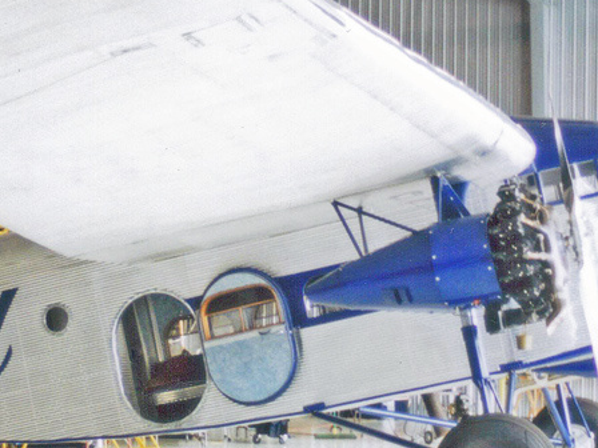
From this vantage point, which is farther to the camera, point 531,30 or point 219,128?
point 531,30

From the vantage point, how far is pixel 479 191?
849 cm

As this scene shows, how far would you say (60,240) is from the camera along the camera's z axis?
8.35 metres

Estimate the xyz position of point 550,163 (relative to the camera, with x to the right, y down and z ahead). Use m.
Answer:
(1.70, -0.42, 8.68)

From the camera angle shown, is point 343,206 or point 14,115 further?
point 343,206

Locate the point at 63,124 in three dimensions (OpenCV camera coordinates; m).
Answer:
(-1.19, -0.50, 6.14)

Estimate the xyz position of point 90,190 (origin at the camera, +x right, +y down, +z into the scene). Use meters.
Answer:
(-1.24, -0.20, 7.27)

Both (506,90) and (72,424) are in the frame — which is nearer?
(72,424)

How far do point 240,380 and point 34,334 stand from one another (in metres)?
1.70

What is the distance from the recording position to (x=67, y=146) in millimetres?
6490

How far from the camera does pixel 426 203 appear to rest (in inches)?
325

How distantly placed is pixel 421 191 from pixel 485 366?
1.20 m

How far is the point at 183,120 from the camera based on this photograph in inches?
249

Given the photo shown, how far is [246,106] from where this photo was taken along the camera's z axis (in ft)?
20.3

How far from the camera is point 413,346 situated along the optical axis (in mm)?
8408

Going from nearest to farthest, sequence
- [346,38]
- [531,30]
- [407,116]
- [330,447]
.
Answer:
1. [346,38]
2. [407,116]
3. [330,447]
4. [531,30]

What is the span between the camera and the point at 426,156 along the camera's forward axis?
7.59 metres

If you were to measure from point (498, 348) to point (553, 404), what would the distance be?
7.58 feet

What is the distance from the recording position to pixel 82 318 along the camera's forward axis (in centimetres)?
903

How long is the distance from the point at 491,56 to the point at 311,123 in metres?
17.0

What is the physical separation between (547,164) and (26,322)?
13.0 feet

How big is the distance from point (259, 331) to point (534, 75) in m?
14.9

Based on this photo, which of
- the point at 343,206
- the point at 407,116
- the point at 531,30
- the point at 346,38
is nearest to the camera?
the point at 346,38
